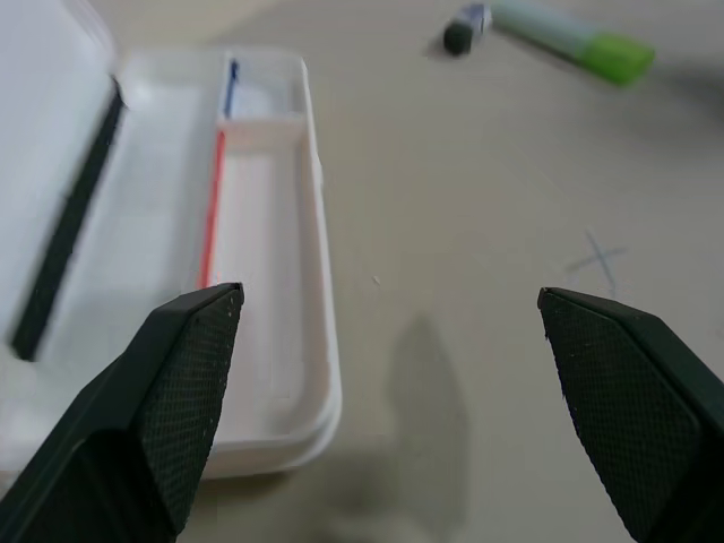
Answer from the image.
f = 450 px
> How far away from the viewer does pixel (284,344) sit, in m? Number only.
0.140
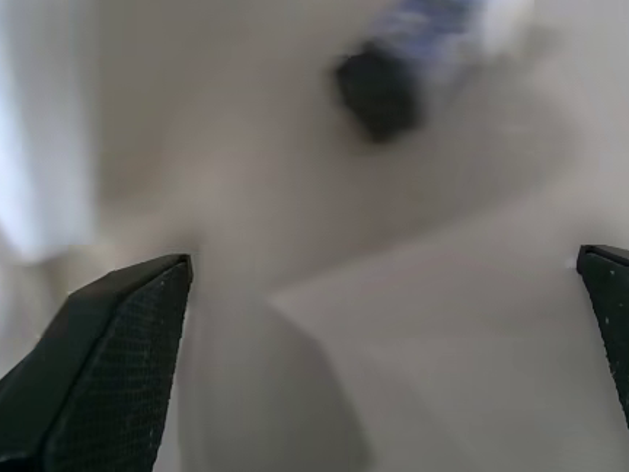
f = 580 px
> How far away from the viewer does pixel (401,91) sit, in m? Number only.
0.112
